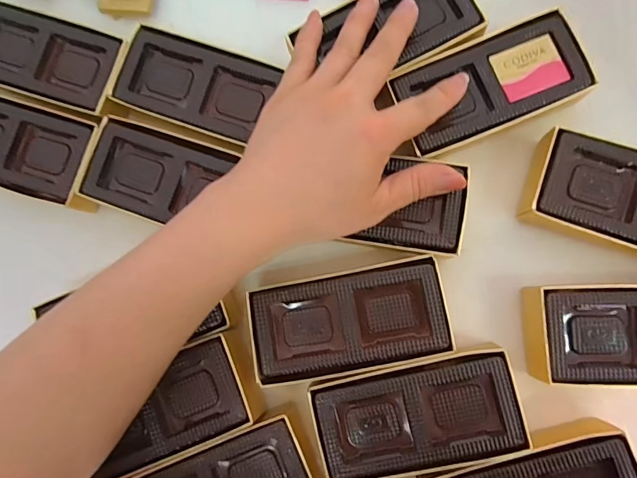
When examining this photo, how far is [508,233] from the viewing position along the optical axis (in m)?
0.278

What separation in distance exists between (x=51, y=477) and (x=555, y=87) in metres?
0.347

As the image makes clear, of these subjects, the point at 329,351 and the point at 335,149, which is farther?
the point at 329,351

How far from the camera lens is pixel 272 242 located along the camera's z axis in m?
0.220

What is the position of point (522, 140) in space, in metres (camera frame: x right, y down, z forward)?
(0.135, -0.065, 0.283)

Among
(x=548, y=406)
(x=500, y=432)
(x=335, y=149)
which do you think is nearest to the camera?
(x=335, y=149)

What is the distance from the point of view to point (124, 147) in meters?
0.279

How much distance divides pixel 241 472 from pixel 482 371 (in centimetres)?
15.1

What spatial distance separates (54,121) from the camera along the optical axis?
0.930 feet

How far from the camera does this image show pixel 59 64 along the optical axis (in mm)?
296

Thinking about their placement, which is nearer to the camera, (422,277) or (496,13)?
(422,277)

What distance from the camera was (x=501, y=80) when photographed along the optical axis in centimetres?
26.0

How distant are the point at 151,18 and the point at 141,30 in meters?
0.033

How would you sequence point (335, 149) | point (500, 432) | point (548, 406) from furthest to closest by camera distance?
point (548, 406) → point (500, 432) → point (335, 149)

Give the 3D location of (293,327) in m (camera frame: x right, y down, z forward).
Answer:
(-0.015, 0.054, 0.262)

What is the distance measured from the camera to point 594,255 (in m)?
0.265

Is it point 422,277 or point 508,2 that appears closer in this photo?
point 422,277

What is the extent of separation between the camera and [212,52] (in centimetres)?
27.4

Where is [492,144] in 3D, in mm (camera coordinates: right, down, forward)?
(116, -63, 285)

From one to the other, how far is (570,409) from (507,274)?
0.302 feet

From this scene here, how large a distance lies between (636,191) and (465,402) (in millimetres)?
157

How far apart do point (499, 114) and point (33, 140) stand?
301mm

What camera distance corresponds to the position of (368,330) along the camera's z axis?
259 mm
